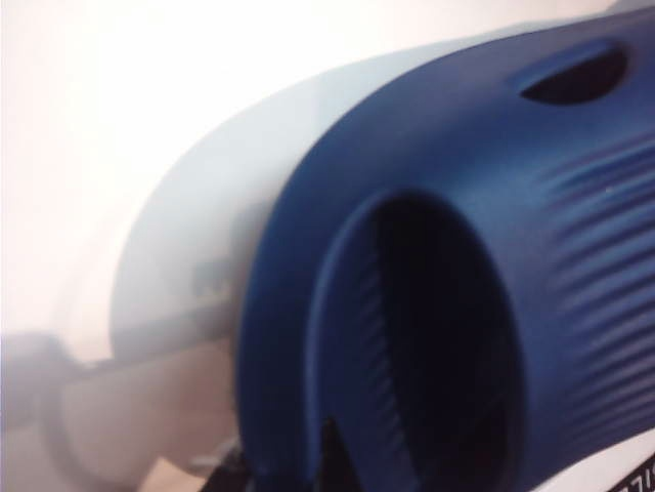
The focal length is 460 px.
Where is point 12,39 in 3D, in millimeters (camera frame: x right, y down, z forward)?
(-73, -47, 104)

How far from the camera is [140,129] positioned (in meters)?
0.119

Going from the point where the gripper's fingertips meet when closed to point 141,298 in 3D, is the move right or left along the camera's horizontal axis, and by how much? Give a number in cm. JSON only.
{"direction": "left", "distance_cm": 4.4}

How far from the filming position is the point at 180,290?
0.131 m

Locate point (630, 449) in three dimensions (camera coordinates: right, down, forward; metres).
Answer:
(0.163, 0.112, 0.257)

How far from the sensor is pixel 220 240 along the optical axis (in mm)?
134

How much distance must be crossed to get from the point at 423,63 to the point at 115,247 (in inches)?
4.37

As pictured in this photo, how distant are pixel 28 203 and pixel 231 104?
0.183 ft

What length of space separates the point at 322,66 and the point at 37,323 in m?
0.104

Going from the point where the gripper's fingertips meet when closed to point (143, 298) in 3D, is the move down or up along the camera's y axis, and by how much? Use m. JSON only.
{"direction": "up", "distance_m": 0.024}

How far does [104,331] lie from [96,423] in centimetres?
2.6

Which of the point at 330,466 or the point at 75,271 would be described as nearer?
the point at 330,466

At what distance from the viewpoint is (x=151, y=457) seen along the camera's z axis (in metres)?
0.136

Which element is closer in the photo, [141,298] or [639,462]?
[141,298]

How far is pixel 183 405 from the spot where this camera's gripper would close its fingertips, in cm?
5.6

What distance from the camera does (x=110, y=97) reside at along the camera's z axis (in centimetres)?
11.5

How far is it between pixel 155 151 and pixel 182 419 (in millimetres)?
78

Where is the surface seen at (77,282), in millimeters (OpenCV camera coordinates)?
(-66, 9, 119)

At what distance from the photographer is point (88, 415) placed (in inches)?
4.96

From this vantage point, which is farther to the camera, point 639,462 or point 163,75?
point 639,462

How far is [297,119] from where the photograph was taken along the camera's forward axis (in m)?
0.138

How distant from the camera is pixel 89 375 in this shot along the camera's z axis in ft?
0.408

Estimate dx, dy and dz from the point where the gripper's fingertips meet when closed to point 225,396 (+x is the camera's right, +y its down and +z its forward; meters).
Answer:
(-0.025, 0.008, 0.048)

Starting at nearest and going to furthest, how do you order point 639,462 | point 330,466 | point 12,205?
1. point 330,466
2. point 12,205
3. point 639,462

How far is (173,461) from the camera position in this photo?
0.139m

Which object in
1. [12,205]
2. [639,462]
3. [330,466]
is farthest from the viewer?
[639,462]
